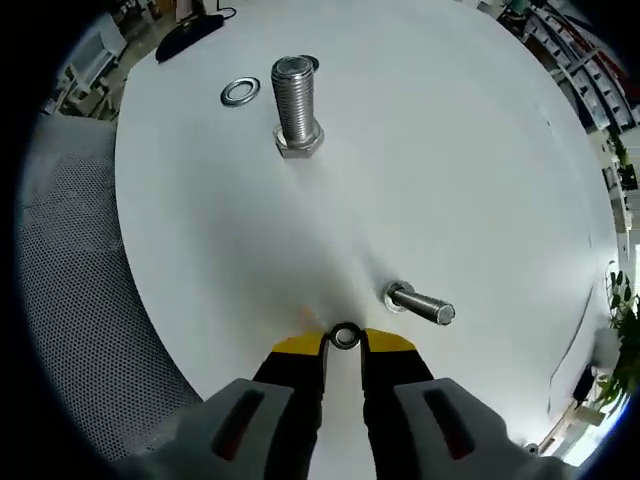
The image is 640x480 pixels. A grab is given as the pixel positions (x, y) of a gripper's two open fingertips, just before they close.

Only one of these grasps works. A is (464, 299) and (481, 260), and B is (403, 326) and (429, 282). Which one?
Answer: B

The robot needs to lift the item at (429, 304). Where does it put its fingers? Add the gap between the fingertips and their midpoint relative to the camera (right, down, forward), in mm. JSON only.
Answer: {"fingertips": [[404, 332], [429, 274]], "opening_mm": 32, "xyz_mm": [42, 32, 97]}

